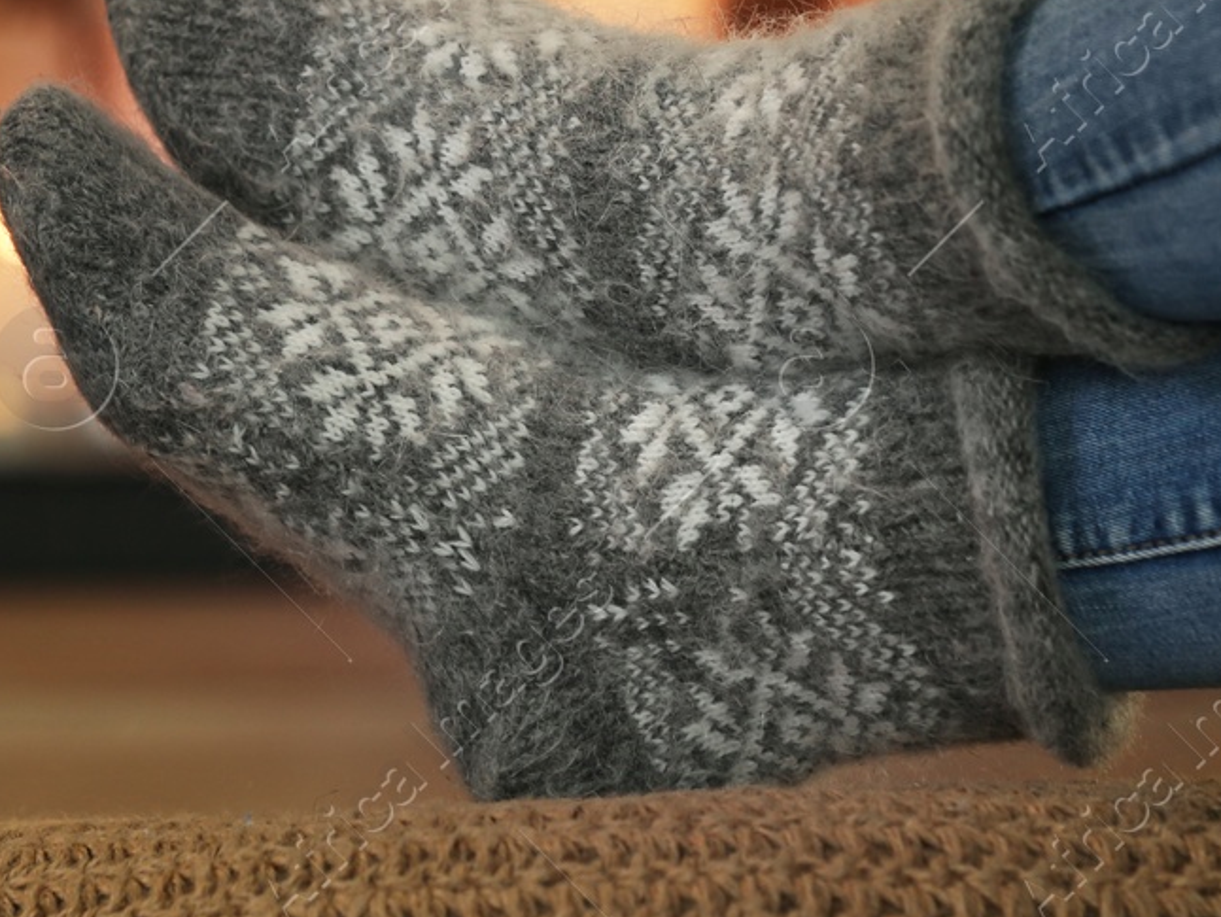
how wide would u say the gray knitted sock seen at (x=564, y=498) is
9.7 cm
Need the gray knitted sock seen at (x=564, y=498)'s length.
26.8 cm
